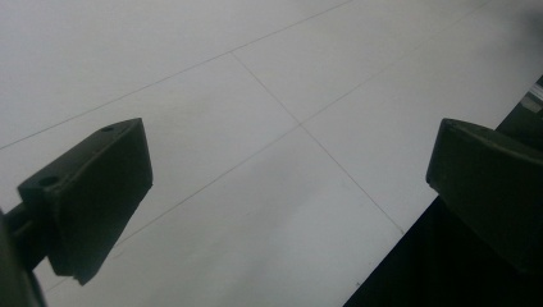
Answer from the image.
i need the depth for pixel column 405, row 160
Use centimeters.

22.2 centimeters

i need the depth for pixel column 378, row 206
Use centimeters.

19.8 centimeters

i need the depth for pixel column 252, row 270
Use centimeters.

16.3 centimeters

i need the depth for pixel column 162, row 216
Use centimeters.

16.8 centimeters

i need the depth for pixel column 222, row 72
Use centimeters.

23.1 centimeters

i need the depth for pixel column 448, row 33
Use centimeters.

32.0 centimeters

